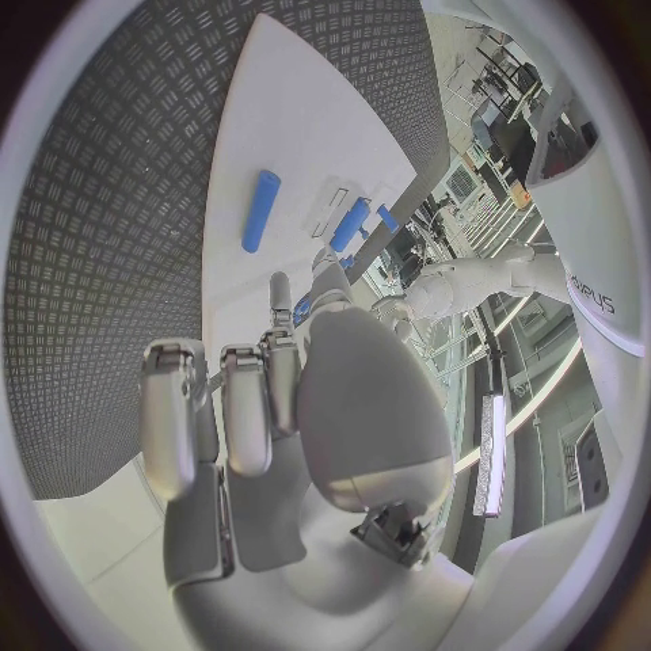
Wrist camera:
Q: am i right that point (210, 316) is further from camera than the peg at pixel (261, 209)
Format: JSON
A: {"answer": true}
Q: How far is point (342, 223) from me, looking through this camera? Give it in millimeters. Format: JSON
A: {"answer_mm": 199}
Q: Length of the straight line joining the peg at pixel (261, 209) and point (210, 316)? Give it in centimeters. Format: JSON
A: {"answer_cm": 12}
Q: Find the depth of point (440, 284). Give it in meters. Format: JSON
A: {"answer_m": 0.36}
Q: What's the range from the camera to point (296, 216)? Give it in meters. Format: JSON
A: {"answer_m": 0.16}
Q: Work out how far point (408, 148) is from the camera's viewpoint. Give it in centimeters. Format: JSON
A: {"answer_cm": 19}
